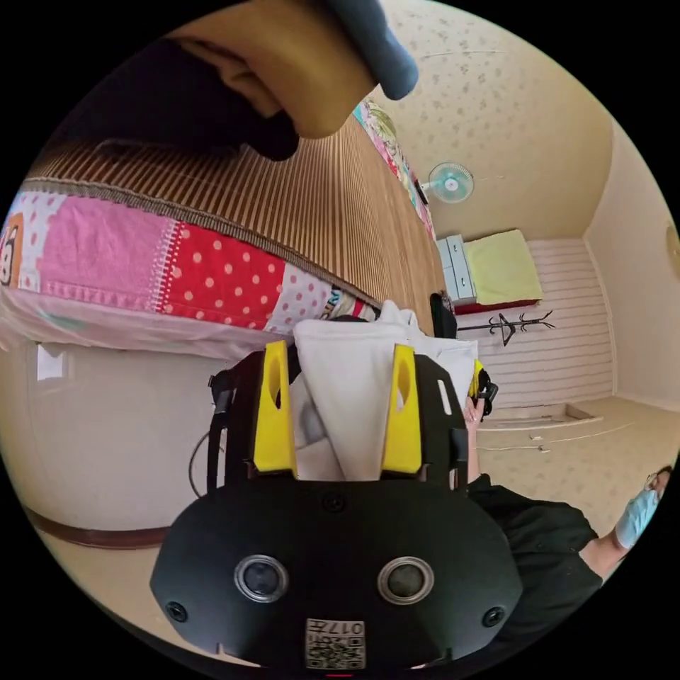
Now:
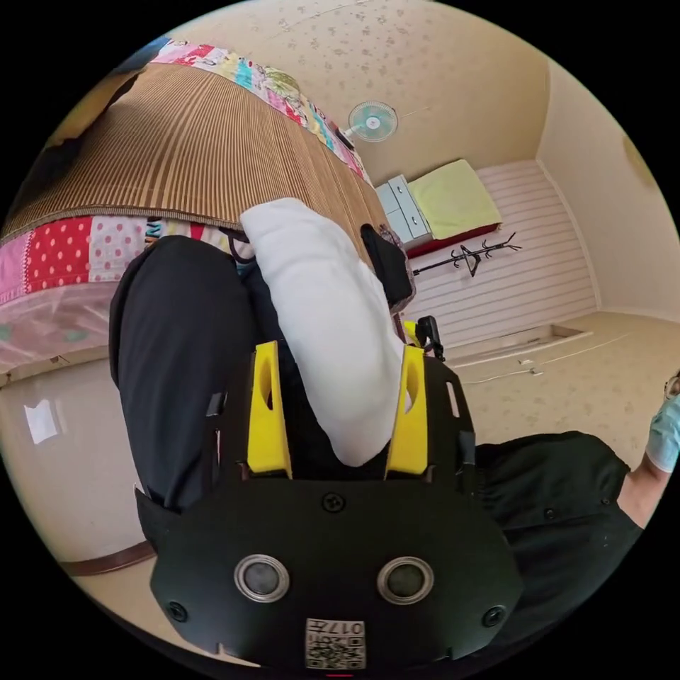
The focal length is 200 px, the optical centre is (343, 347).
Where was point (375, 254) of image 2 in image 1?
[439, 321]
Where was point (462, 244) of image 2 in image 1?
[501, 313]
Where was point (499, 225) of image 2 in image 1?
[538, 301]
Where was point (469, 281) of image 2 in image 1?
[500, 349]
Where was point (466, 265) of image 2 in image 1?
[500, 334]
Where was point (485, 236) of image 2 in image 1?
[524, 309]
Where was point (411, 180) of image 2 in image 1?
[467, 241]
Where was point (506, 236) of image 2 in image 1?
[543, 313]
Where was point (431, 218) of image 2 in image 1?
[479, 283]
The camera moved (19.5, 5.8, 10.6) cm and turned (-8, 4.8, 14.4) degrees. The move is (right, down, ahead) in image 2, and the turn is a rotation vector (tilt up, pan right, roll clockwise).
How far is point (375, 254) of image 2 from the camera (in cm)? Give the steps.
Same point in image 1: (439, 321)
Lens distortion: too large to triangulate
Depth ≈ 80.2 cm
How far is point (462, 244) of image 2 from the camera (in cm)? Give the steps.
Same point in image 1: (501, 313)
Lens distortion: too large to triangulate
Depth ≈ 210.6 cm
